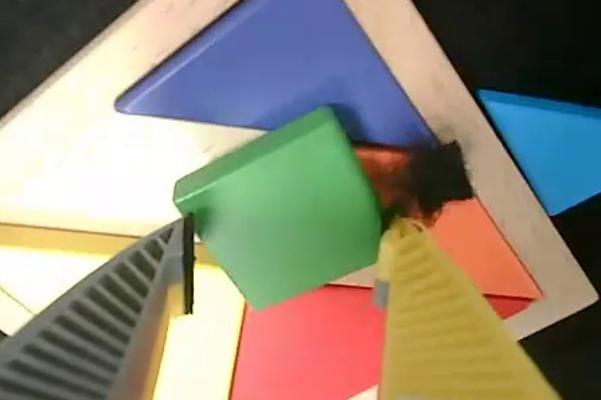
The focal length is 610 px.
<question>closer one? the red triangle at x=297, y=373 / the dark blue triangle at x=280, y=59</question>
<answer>The dark blue triangle</answer>
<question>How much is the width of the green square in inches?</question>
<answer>Approximately 1.4 in</answer>
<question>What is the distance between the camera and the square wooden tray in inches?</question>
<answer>Approximately 4.8 in</answer>
